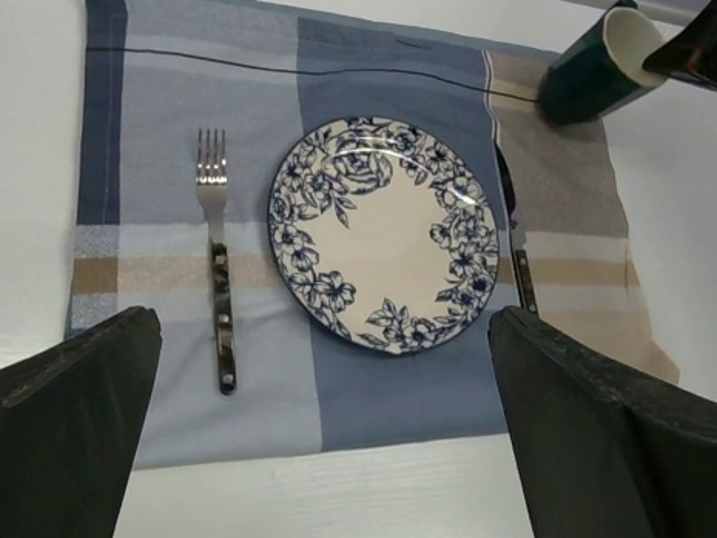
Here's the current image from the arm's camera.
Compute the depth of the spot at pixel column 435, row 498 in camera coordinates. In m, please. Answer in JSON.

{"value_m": 0.489}

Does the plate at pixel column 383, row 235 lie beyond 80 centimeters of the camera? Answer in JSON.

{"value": false}

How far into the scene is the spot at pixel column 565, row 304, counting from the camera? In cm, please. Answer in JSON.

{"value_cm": 58.3}

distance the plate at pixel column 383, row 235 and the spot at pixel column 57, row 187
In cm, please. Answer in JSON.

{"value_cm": 26.4}

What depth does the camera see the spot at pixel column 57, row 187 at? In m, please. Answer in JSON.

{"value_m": 0.448}

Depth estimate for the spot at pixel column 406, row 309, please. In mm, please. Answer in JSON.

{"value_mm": 517}

